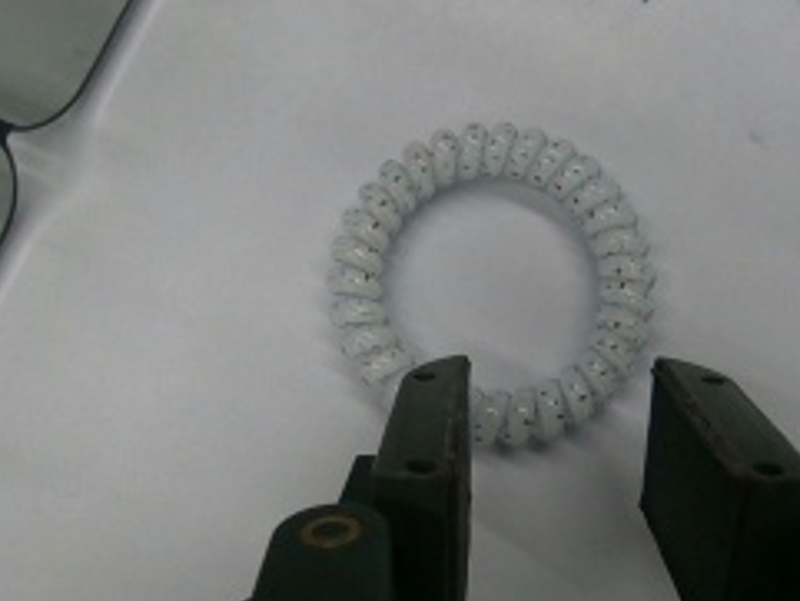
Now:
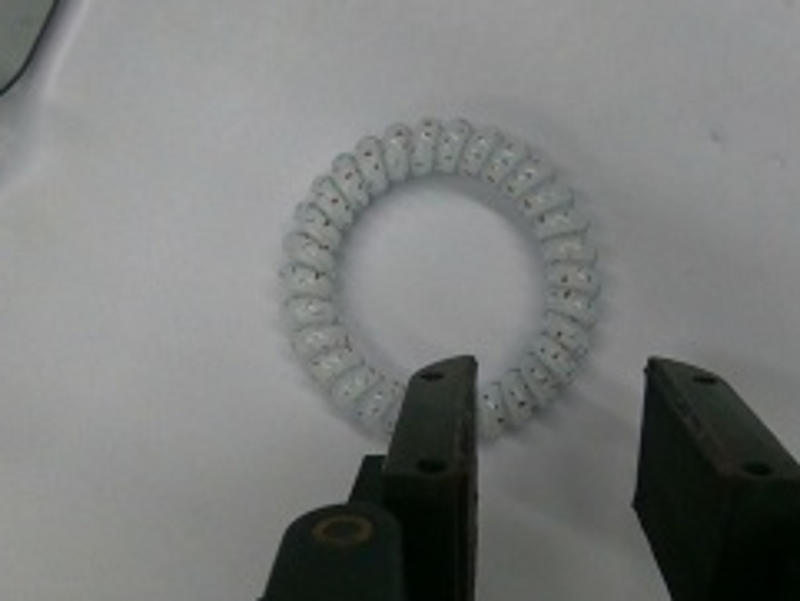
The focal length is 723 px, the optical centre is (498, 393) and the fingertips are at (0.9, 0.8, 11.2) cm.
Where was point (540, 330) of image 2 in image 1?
[595, 325]
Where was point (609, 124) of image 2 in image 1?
[649, 127]
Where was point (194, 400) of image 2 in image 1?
[236, 411]
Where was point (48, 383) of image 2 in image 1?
[84, 403]
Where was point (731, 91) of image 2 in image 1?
[766, 93]
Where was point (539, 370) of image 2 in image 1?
[599, 364]
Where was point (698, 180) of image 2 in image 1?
[741, 178]
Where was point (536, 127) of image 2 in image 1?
[579, 131]
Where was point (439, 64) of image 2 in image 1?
[481, 78]
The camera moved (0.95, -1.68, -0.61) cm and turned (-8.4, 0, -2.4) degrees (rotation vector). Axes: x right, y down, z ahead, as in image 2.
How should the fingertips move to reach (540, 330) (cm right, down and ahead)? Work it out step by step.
Match in image 1: (595, 325)
Lens distortion: small
Corrected for the turn = (595, 325) rotated by (8.4, 0, 2.4) degrees = (602, 220)
Shift in y = 220 - 330 = -110 px
Pixels from centre = 220 - 393 = -173 px
Depth = (focal length · move down - pixels from centre · move ahead) / shift = (723 · (-1.68) - (-173) · (-0.61)) / (-110) = (-1214.64 - 105.53) / (-110) = -1320.17 / (-110) = 12.0 cm
Right of the camera = (x - centre x) · depth / focal length = (540 - 498) · 12.0 / 723 = 0.7 cm
Down from the camera = (y - centre y) · depth / focal length = (330 - 393) · 12.0 / 723 = -1.0 cm
From the fingertips = (right, down, depth) - fingertips = (0.7, -1.0, 12.0) - (0.9, 0.8, 11.2) = (-0.2, -1.8, 0.8) cm
Between the fingers? maybe
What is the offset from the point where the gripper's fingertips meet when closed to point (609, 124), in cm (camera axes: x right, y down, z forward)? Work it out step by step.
Match in image 1: (649, 127)
Lens distortion: small
Corrected for the turn = (649, 127) rotated by (8.4, 0, 2.4) degrees = (673, 6)
Shift in y = 6 - 124 = -118 px
Pixels from centre = 6 - 393 = -387 px
Depth = (focal length · move down - pixels from centre · move ahead) / shift = (723 · (-1.68) - (-387) · (-0.61)) / (-118) = (-1214.64 - 236.07) / (-118) = -1450.71 / (-118) = 12.3 cm
Right of the camera = (x - centre x) · depth / focal length = (609 - 498) · 12.3 / 723 = 1.9 cm
Down from the camera = (y - centre y) · depth / focal length = (124 - 393) · 12.3 / 723 = -4.6 cm
From the fingertips = (right, down, depth) - fingertips = (1.9, -4.6, 12.3) - (0.9, 0.8, 11.2) = (1.0, -5.4, 1.1) cm
Between the fingers? no
